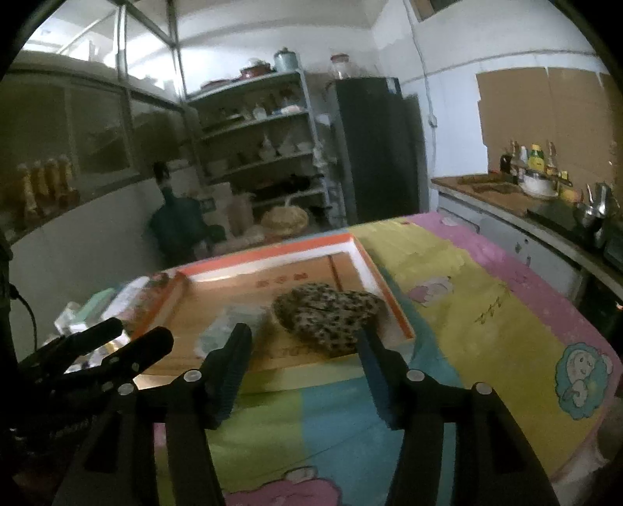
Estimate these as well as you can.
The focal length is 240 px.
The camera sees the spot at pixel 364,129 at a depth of 5 feet.
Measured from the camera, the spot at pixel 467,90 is 3 feet away.
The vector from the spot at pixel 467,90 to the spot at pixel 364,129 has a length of 3 feet.
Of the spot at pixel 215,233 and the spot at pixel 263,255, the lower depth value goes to the spot at pixel 263,255.
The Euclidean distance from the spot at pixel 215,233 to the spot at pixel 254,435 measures 4 feet.
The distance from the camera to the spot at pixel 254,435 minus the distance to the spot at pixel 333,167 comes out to -6 feet.
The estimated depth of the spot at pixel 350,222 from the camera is 7 feet.
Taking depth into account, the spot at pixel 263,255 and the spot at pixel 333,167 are 6 feet apart.
